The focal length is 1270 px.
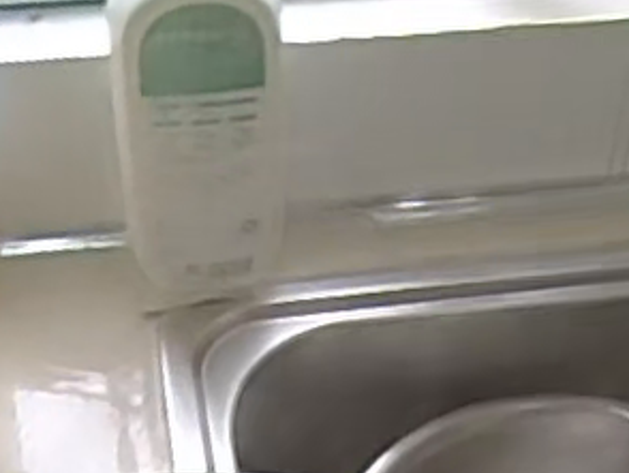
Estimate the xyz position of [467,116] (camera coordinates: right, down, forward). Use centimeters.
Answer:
(9.8, -7.6, 80.9)

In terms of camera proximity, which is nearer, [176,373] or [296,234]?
[176,373]

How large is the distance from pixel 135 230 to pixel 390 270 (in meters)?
0.17

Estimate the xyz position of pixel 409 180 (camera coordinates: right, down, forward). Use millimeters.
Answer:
(62, -36, 819)

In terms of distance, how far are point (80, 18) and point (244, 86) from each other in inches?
5.64

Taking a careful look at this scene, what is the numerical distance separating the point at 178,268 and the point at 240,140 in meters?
0.10

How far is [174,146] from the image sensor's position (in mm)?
692

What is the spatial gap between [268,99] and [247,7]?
0.06 m

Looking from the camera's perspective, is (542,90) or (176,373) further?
(542,90)

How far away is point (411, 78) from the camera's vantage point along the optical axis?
78.7cm

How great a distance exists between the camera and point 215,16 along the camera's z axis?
0.64 metres

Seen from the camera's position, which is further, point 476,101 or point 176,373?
point 476,101

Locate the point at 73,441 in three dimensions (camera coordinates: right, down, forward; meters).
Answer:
(-0.126, 0.108, 0.668)

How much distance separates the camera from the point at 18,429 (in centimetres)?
67.1

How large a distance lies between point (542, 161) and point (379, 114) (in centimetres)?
11.6

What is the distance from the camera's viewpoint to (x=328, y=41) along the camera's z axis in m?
0.76

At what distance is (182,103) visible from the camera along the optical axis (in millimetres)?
679

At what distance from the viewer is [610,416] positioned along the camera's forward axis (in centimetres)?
66.6

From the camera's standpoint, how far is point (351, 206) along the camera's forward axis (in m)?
0.81

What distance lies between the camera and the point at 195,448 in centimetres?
66.5
